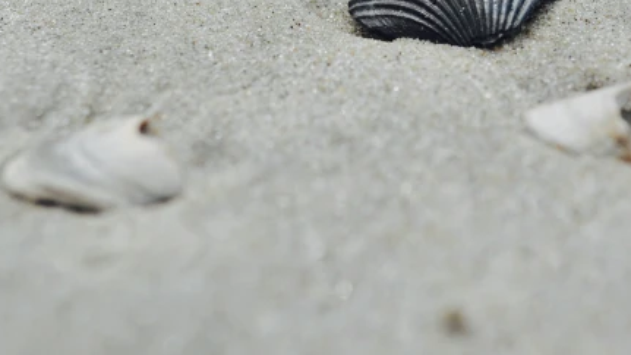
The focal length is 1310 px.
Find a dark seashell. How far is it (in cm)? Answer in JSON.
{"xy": [453, 0], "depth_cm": 24.7}
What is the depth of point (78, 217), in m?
0.201
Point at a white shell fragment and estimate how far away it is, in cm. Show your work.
Position in the image: (95, 167)
Opposite edges: (0, 176), (174, 162)
Span in pixels = √((174 − 0)² + (176 − 162)²) = 175 px
Physical span ≈ 2.8 cm
Distance = focal length × physical span ÷ span in pixels = 1310 × 2.8 ÷ 175 = 21.0 cm
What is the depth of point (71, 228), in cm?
20.0
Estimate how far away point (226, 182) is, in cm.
20.8
